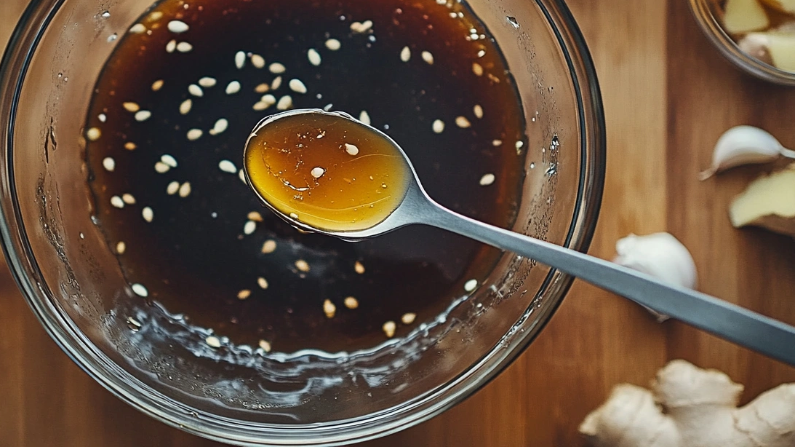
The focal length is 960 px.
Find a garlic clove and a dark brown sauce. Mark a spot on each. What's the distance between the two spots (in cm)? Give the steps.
Garlic clove: pixel (746, 150), depth ≈ 29.9 cm
Dark brown sauce: pixel (349, 80), depth ≈ 30.7 cm
Gap across the image ≈ 12.6 cm
Depth gap = 30.7 − 29.9 = 0.8 cm
Straight-line distance = √(gap across the image² + depth gap²) = √(12.6² + 0.8²) = 12.6 cm
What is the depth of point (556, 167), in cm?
29.6
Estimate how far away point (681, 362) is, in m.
0.301
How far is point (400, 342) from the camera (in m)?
0.307
